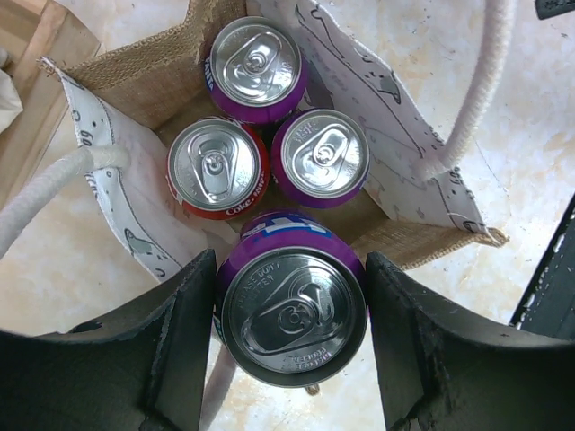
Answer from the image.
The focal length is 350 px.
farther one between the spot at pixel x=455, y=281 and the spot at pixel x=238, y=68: spot at pixel x=455, y=281
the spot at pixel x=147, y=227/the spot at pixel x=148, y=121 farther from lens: spot at pixel x=148, y=121
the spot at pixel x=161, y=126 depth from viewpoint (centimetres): 28.7
